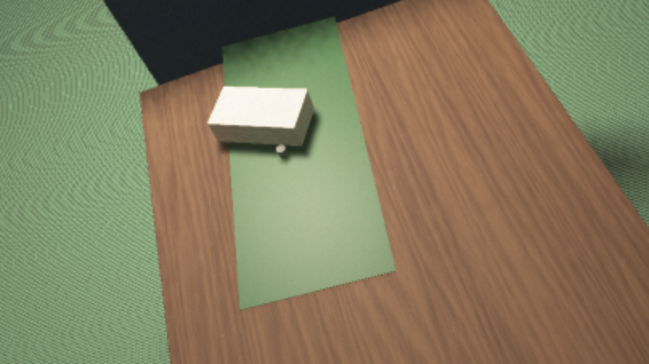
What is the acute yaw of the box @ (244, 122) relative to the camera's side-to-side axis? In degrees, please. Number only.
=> 14
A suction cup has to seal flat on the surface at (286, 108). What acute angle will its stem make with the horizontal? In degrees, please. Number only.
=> 90
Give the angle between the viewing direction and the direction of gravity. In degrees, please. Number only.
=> 38
